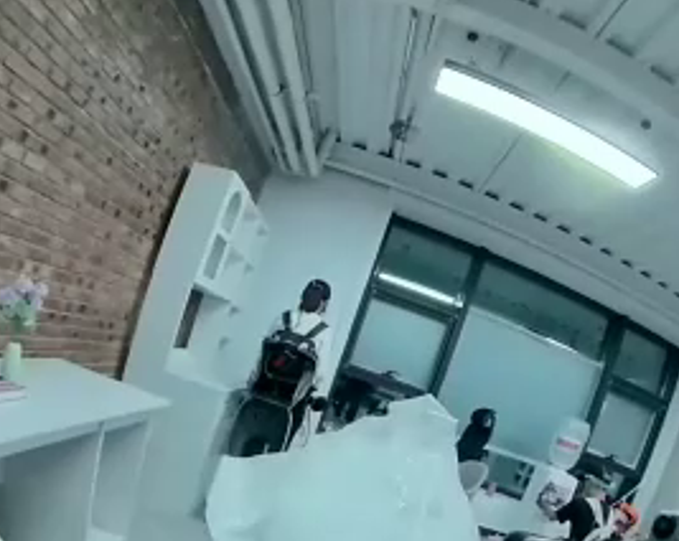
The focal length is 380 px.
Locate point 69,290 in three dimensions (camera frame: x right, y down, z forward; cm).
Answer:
(-125.3, 1.5, 166.5)

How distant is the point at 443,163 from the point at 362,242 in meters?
1.015

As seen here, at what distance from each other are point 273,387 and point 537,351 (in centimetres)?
292.4

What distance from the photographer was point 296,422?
6.785ft

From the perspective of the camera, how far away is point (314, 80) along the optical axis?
295.2cm

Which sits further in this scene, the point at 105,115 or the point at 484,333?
the point at 484,333

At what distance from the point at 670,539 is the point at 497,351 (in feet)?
12.587

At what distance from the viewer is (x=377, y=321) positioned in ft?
12.440

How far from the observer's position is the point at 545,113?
1.878 meters

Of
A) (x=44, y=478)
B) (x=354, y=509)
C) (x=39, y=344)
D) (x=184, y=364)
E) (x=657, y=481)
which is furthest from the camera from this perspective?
(x=657, y=481)

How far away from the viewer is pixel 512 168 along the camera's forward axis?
123.96 inches

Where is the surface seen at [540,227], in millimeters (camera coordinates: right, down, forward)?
(1919, -513, 3620)

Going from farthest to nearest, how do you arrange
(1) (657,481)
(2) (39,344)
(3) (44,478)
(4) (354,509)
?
(1) (657,481)
(2) (39,344)
(3) (44,478)
(4) (354,509)

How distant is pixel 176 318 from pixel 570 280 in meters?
3.754

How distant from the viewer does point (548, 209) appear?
343.9cm

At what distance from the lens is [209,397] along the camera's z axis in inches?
80.77

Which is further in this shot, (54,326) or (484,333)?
(484,333)

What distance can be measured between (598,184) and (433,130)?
1.340 metres

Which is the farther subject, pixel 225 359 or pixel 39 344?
pixel 225 359

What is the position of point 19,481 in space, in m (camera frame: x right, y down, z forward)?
(-1.277, 0.689, 1.103)

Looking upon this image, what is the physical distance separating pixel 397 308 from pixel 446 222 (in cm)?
98.5

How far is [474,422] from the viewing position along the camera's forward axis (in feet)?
9.074

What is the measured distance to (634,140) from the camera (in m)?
2.171
